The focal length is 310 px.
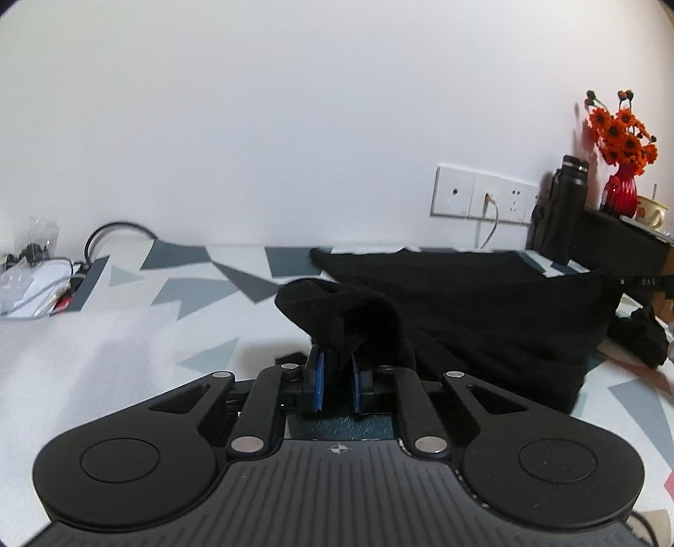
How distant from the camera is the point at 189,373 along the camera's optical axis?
19.9cm

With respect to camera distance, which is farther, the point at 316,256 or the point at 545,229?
the point at 545,229

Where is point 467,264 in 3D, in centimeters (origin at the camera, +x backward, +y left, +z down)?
(-45.2, -19.8, -2.1)

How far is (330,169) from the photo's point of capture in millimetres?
430

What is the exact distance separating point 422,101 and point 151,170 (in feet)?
1.360

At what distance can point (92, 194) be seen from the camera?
0.348 metres

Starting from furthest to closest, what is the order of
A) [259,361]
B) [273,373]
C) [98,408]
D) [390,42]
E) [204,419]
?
[390,42], [259,361], [98,408], [273,373], [204,419]

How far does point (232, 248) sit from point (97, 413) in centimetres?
30.0

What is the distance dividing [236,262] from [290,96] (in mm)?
238

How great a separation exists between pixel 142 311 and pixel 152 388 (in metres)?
0.112

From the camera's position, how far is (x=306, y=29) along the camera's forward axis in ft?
1.140

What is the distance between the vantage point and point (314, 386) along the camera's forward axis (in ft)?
0.321

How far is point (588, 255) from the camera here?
535mm

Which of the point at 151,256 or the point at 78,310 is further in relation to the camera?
the point at 151,256

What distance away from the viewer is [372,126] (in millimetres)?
420

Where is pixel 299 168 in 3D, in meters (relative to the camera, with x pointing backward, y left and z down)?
(-0.418, 0.053, -0.153)

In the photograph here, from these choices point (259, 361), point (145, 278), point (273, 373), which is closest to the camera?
point (273, 373)

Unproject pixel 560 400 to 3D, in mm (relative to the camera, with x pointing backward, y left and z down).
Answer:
(-172, -162, 89)

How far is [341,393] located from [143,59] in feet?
1.612

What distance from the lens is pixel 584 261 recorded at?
0.547 m

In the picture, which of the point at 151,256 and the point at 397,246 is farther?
the point at 397,246

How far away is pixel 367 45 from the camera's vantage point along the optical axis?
0.375 m

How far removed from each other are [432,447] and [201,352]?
0.208 meters
